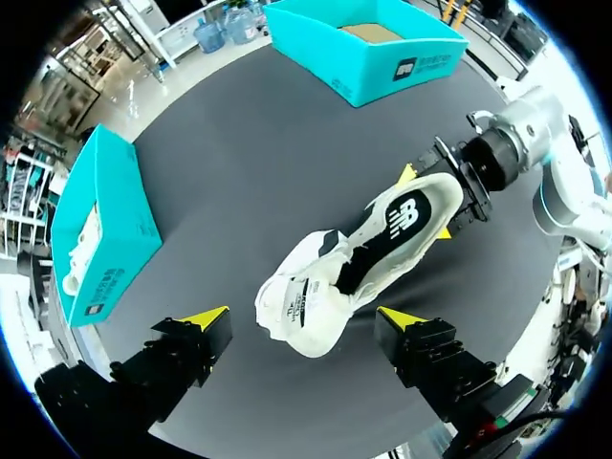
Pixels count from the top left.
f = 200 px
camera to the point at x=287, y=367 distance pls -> 26.7 centimetres
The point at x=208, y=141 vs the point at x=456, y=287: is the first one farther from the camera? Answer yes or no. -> yes
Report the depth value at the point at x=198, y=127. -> 32.3 centimetres
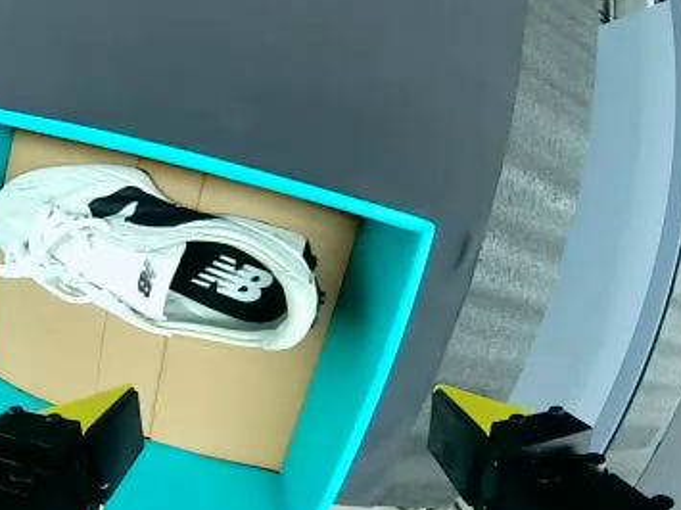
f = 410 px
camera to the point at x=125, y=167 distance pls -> 30.2 centimetres
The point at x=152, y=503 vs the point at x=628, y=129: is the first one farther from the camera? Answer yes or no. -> no
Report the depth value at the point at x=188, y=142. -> 33.1 centimetres
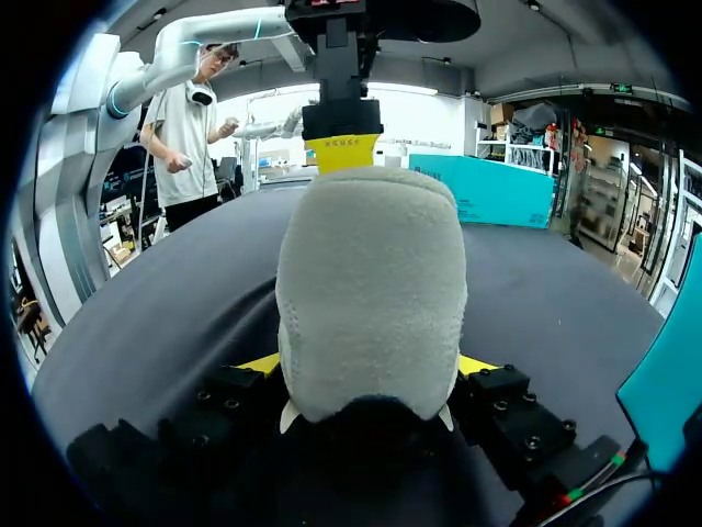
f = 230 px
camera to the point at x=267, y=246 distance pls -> 31.5 centimetres
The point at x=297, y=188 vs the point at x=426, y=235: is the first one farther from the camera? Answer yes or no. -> yes
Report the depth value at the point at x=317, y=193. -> 6.6 centimetres
